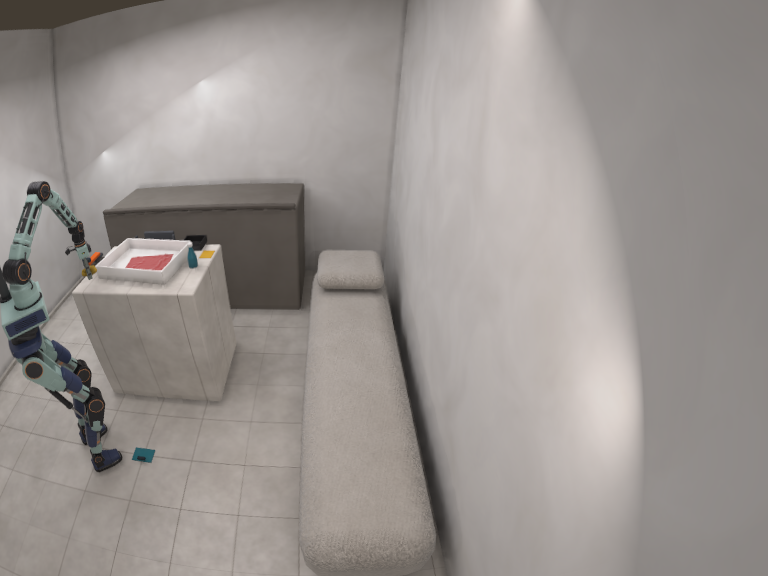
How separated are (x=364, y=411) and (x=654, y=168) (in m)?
1.561

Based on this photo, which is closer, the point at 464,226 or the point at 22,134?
the point at 464,226

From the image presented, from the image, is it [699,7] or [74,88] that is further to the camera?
[74,88]

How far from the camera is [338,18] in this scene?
2420 millimetres

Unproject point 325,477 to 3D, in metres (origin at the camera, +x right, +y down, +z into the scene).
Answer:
(-0.236, 0.763, 1.427)

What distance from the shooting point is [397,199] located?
9.420 feet

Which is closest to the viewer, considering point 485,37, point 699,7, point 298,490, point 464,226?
point 699,7

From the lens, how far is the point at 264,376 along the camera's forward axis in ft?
7.790

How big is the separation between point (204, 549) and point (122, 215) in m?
2.307

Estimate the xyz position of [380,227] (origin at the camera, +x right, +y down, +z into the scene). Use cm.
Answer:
(-3.1, -53.4, 340.4)

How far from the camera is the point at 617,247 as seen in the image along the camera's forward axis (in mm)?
580

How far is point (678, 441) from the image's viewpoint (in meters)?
0.411

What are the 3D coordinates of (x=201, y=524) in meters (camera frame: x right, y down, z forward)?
(-0.867, 1.124, 1.469)

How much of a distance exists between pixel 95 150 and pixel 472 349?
11.425ft

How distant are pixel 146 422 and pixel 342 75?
2.768m

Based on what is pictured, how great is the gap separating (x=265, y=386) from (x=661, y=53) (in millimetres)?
2426

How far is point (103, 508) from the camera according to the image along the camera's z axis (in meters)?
1.389

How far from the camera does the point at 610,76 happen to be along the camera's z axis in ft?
1.784

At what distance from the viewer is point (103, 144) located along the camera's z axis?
2.635 m

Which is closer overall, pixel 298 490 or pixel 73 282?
pixel 298 490

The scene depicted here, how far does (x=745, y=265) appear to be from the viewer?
0.322 m

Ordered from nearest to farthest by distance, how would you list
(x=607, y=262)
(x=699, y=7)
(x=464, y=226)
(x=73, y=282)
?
(x=699, y=7) → (x=607, y=262) → (x=464, y=226) → (x=73, y=282)

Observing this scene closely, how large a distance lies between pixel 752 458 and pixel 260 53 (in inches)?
129.14
